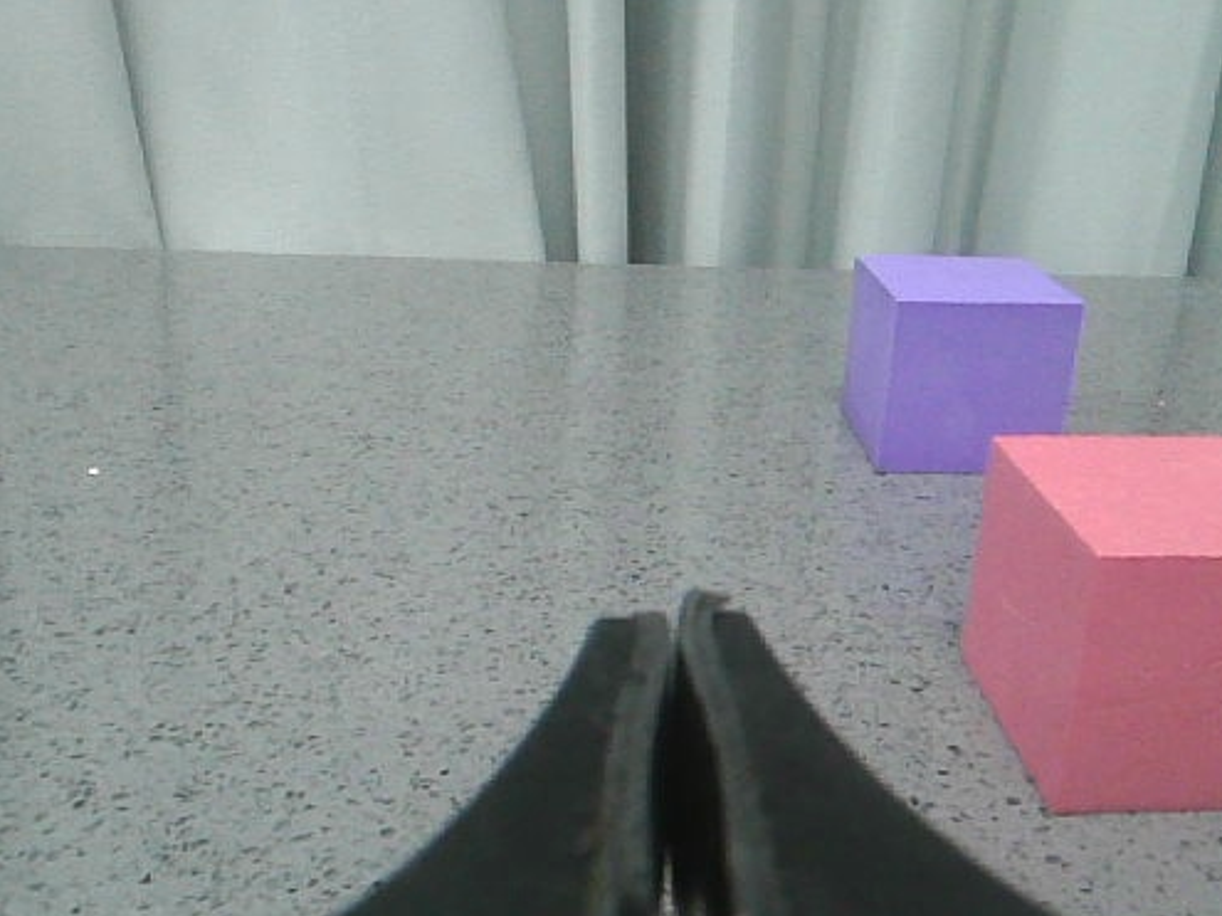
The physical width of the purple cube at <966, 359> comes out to 8.0 cm.
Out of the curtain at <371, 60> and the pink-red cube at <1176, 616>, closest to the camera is the pink-red cube.
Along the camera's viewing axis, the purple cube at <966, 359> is 38.9 cm out.
